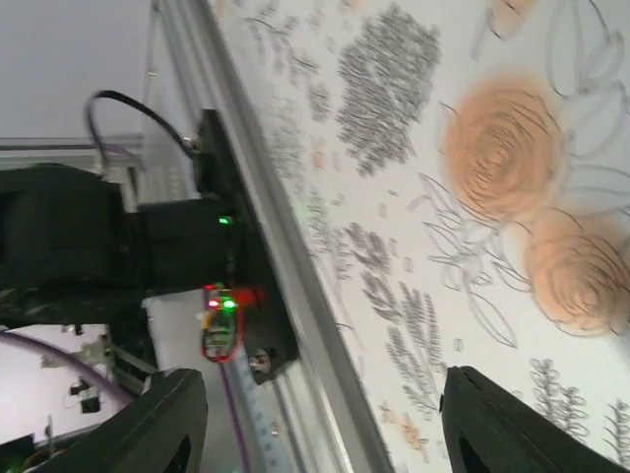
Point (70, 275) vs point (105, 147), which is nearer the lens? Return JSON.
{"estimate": "point (70, 275)"}

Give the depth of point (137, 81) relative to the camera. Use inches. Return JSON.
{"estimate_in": 21.0}

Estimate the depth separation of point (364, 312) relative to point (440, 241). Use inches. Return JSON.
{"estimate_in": 1.8}

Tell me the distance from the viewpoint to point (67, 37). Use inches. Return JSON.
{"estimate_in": 17.9}

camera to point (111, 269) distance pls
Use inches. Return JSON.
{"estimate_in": 8.9}

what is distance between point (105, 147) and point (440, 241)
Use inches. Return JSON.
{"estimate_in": 22.2}

